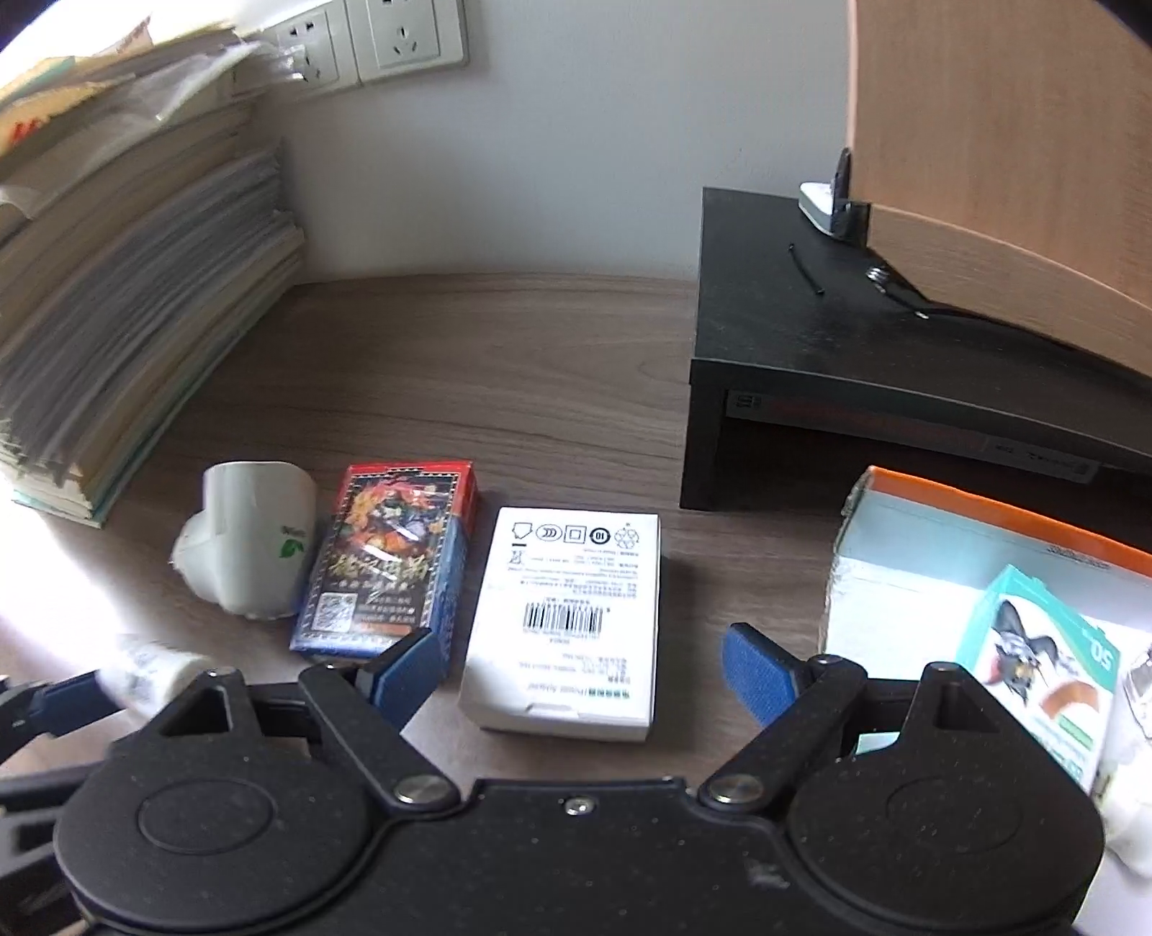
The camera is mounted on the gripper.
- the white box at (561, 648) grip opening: 2.3 inches
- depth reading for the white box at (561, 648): 6.3 inches
